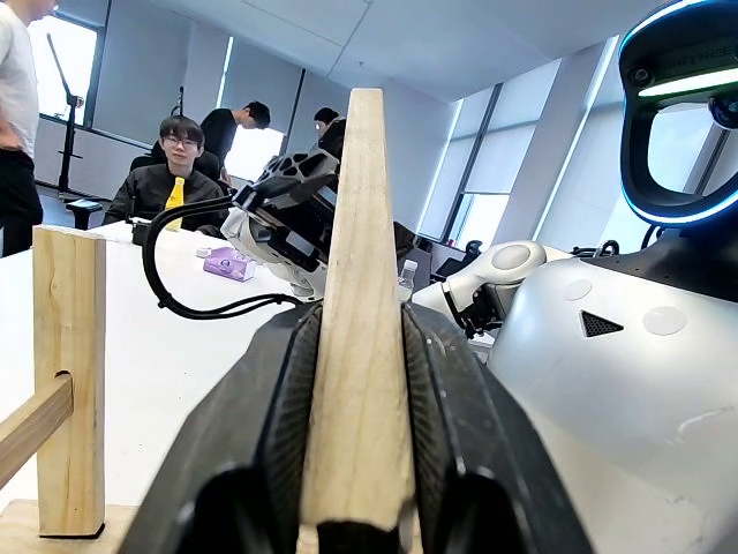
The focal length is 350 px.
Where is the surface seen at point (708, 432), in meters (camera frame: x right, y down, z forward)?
(0.172, 0.069, 0.175)

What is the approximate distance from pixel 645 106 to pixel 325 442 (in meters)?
0.295

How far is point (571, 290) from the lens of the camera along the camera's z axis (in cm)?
26.2

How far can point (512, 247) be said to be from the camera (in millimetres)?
382

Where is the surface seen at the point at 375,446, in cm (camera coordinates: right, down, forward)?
(0.1, 3.0, 6.9)

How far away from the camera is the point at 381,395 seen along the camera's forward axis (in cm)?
7.3

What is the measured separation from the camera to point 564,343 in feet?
0.796

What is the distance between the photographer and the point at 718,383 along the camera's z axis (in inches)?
6.92

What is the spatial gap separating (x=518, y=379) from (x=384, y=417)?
0.228 m

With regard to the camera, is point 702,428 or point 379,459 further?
point 702,428

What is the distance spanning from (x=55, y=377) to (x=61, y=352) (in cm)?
1.6

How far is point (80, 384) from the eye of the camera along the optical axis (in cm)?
22.2

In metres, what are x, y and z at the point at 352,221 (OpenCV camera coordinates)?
(-0.005, -0.024, 0.114)

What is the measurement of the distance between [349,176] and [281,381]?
0.089 m

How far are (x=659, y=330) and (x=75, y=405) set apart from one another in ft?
1.184

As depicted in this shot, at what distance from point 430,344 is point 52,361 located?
10.08 inches

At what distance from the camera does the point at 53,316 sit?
0.213m

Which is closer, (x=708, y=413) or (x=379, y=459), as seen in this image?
(x=379, y=459)

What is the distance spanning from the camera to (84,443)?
229 millimetres

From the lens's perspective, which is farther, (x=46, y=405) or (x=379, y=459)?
(x=46, y=405)

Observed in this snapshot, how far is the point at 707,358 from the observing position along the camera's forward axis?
0.182 meters
